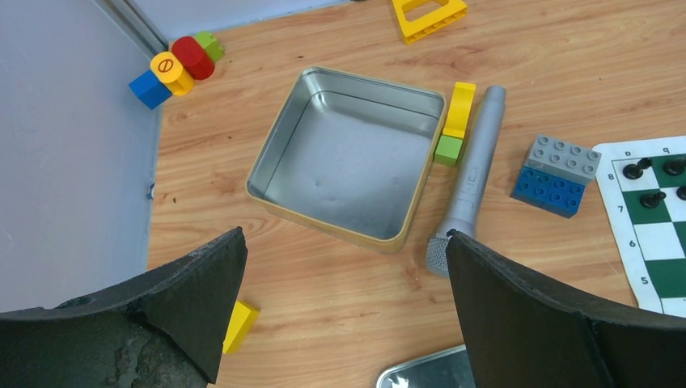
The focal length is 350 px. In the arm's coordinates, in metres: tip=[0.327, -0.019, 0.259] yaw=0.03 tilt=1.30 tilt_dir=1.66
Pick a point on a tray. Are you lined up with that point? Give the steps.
Tray: at (336, 178)
Where the gripper would land if lowered straight down: (389, 303)
Offset right in the image: about -0.058 m
Offset up in the image: about 0.147 m
Image right, in the arm's axes = (cos(yaw), sin(yaw)) = (cos(0.03), sin(0.03)) = (1.000, 0.030)
Image up, in the arm's axes = (-sin(yaw), cos(yaw)) = (-0.030, 1.000)
Move = offset right * image right + offset up * image up = -0.058 * (1.000, 0.030) + 0.147 * (-0.030, 1.000) = (-0.062, 0.145) m
Goal = tip + move = (0.327, -0.019) + (-0.062, 0.145) = (0.265, 0.126) m
Length of the move = sqrt((-0.062)^2 + 0.145^2) = 0.158 m
Lined up (within 0.02 m)? 0.158 >= 0.02, so no
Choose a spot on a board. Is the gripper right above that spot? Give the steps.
Board: at (649, 229)
Where the gripper would land if lowered straight down: (389, 303)
Offset right in the image: about 0.267 m
Offset up in the image: about 0.069 m
Image right, in the arm's axes = (cos(yaw), sin(yaw)) = (cos(0.03), sin(0.03)) = (1.000, 0.030)
Image up, in the arm's axes = (-sin(yaw), cos(yaw)) = (-0.030, 1.000)
Move = offset right * image right + offset up * image up = 0.267 * (1.000, 0.030) + 0.069 * (-0.030, 1.000) = (0.265, 0.077) m
Goal = tip + move = (0.327, -0.019) + (0.265, 0.077) = (0.592, 0.058) m
Length of the move = sqrt(0.265^2 + 0.077^2) = 0.276 m
Lined up (within 0.02 m)? 0.276 >= 0.02, so no
